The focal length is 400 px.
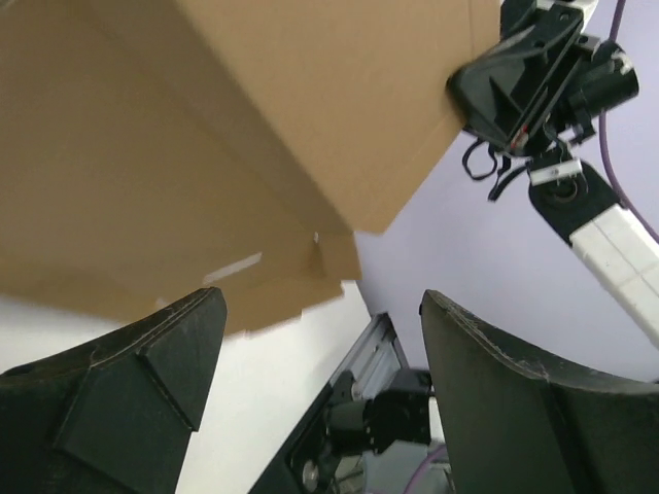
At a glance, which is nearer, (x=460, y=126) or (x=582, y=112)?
(x=460, y=126)

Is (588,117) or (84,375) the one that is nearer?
(84,375)

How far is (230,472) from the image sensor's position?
368mm

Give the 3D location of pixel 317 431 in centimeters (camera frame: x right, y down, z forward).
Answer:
(-2.0, 22.0, 48.9)

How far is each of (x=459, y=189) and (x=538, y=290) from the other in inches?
8.35

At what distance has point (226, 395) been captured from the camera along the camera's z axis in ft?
1.293

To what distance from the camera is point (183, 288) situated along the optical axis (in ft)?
1.010

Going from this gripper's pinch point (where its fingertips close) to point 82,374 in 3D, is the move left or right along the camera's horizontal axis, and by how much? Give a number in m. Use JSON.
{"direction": "left", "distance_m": 0.041}

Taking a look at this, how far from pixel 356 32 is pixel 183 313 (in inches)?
5.24

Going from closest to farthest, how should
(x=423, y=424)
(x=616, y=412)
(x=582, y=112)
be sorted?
1. (x=616, y=412)
2. (x=582, y=112)
3. (x=423, y=424)

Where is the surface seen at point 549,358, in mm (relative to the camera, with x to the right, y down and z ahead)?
(46, 23, 85)

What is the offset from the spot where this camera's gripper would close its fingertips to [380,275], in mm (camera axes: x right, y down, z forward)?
(93, 30, 621)

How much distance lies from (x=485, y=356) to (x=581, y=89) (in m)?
0.345

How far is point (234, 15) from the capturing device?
0.128m

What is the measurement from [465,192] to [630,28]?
0.301 metres

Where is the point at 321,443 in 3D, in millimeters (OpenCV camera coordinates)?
(-15, 234, 489)

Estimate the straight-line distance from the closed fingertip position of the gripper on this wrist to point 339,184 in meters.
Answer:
0.085

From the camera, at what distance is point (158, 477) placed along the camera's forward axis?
99 millimetres

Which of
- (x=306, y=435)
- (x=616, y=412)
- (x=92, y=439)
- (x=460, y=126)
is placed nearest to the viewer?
(x=616, y=412)

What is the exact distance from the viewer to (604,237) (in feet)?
1.133

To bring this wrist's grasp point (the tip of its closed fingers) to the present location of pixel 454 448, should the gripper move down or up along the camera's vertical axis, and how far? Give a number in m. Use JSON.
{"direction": "down", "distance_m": 0.037}

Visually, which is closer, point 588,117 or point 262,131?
point 262,131

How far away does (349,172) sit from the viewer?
0.709ft

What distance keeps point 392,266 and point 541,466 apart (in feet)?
2.273

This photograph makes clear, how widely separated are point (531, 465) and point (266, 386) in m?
0.409

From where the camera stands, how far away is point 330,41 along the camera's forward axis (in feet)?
0.527

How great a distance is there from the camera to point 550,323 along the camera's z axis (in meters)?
0.671
